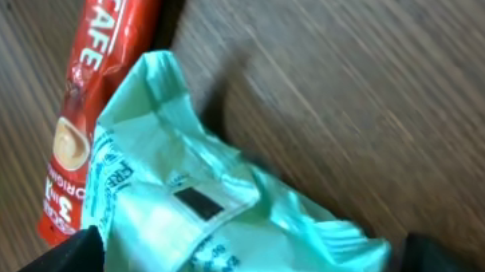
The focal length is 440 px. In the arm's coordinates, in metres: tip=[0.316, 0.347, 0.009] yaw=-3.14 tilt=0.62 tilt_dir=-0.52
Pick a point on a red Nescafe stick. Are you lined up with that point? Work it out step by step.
Red Nescafe stick: pixel (118, 27)
Going straight down, the gripper lands at: (252, 251)
Error right in the image ~ -0.053 m
Error up in the image ~ 0.049 m
Image right, in the arm's axes = (cos(yaw), sin(yaw)) = (cos(-3.14), sin(-3.14)) = (-1.000, -0.002)
Image up, in the arm's axes = (-sin(yaw), cos(yaw)) = (0.002, -1.000)
Move = error right * image right + error up * image up = -0.053 * (-1.000, -0.002) + 0.049 * (0.002, -1.000) = (0.053, -0.049) m
New position = tip + move = (0.316, 0.347) + (0.053, -0.049) = (0.369, 0.298) m
Distance to move = sqrt(0.053**2 + (-0.049)**2) = 0.072 m
Lined up (within 0.02 m)? 0.072 >= 0.02, so no
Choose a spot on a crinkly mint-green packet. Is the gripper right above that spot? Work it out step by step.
Crinkly mint-green packet: pixel (229, 241)
Going straight down, the gripper lands at: (252, 251)
Error right in the image ~ 0.001 m
Error up in the image ~ 0.007 m
Image right, in the arm's axes = (cos(yaw), sin(yaw)) = (cos(-3.14), sin(-3.14)) = (-1.000, -0.002)
Image up, in the arm's axes = (-sin(yaw), cos(yaw)) = (0.002, -1.000)
Move = error right * image right + error up * image up = 0.001 * (-1.000, -0.002) + 0.007 * (0.002, -1.000) = (-0.001, -0.007) m
New position = tip + move = (0.316, 0.347) + (-0.001, -0.007) = (0.315, 0.340) m
Distance to move = sqrt((-0.001)**2 + (-0.007)**2) = 0.007 m
Lined up (within 0.02 m)? 0.007 < 0.02, so yes
